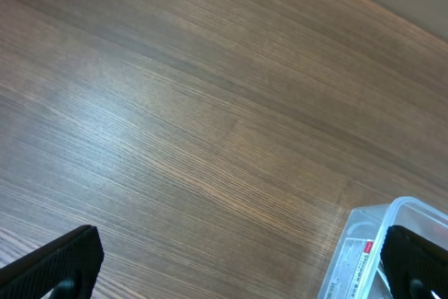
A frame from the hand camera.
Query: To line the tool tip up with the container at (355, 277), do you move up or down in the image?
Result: down
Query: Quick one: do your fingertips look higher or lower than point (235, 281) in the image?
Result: higher
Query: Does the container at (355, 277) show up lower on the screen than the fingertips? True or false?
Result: true
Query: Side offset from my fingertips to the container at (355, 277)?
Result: 4.2 inches to the right
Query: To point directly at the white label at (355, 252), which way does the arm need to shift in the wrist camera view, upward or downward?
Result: down
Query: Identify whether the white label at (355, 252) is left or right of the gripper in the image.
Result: right
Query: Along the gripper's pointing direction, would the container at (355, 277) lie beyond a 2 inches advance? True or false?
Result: true
